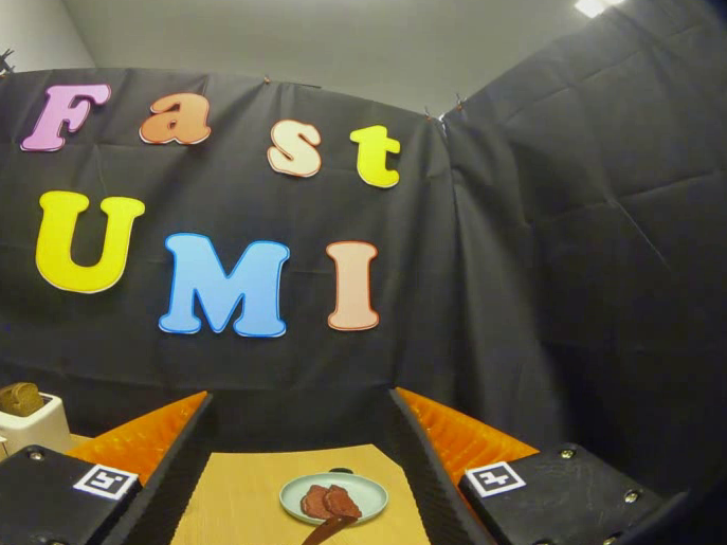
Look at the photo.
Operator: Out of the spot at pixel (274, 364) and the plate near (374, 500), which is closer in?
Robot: the plate near (374, 500)
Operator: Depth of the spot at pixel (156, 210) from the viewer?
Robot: about 79.8 cm
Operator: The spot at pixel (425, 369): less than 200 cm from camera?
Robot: yes
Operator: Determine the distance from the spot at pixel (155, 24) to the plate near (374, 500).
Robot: about 307.7 cm
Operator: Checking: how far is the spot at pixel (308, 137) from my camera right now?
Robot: about 103.6 cm
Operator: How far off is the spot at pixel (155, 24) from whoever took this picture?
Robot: about 145.8 cm
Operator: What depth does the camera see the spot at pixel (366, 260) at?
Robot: about 101.4 cm
